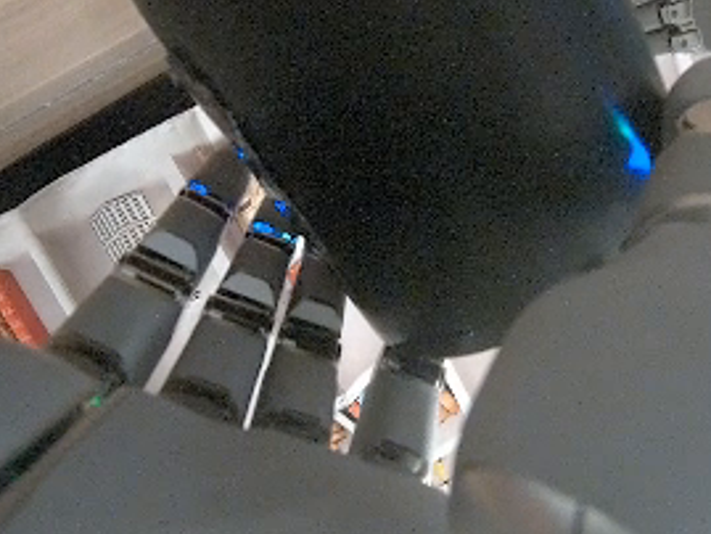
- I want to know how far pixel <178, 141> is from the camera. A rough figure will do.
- Approximately 0.68 metres
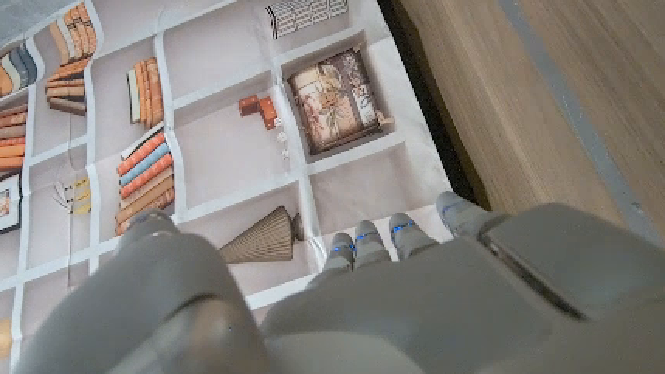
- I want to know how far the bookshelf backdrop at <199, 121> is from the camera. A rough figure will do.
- Approximately 0.56 metres
